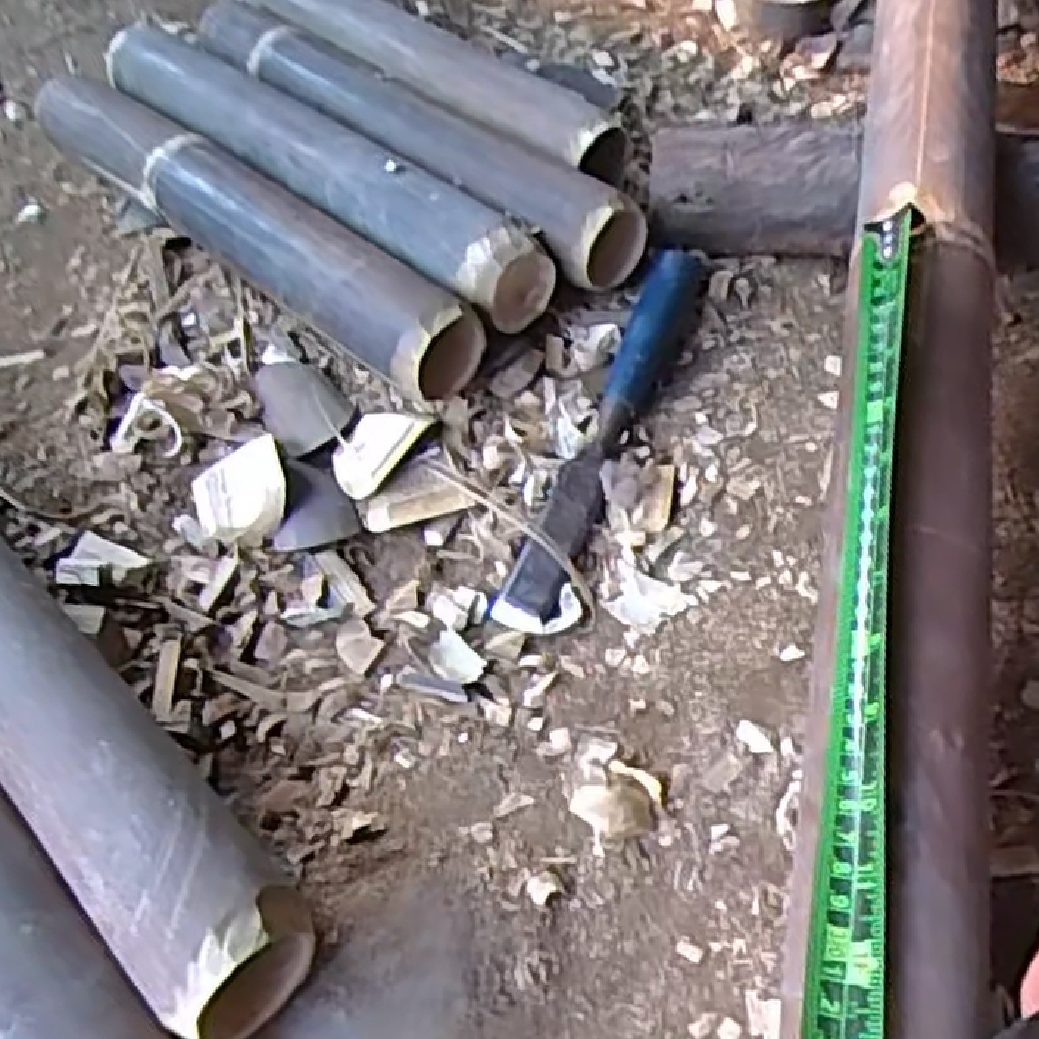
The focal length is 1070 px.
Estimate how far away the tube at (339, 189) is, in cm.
63.2
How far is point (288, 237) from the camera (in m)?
0.59
